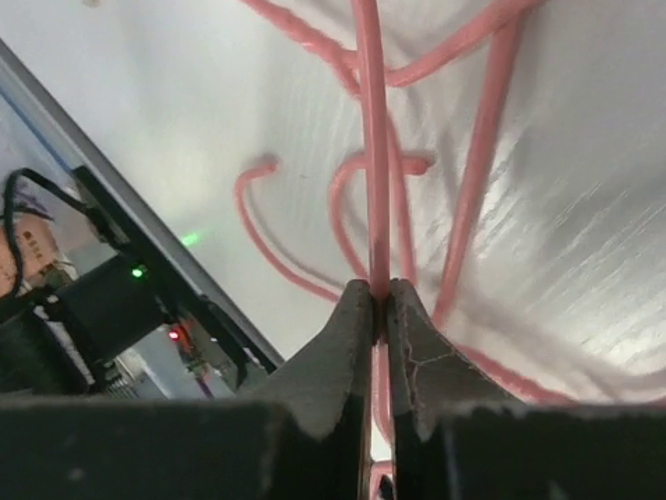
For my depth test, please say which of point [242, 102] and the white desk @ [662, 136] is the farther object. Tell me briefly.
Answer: Point [242, 102], by depth.
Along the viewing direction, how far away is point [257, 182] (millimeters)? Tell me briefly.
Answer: 242 mm from the camera.
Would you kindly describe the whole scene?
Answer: Dark gripper fingers come in from the bottom of the view and pinch a pinkish-red strand, with more curved and straight strands of the same colour spread over a whitish, slightly shiny surface. Along the left, past the metallic-looking edge of the surface, there is dark equipment with a black cable and small green and red lights.
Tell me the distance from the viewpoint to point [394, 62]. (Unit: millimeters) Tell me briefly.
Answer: 142 mm or so.
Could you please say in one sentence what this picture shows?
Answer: A dark two-fingered gripper holds a pinkish-red, cord-like strand above a pale surface where more similar strands lie.
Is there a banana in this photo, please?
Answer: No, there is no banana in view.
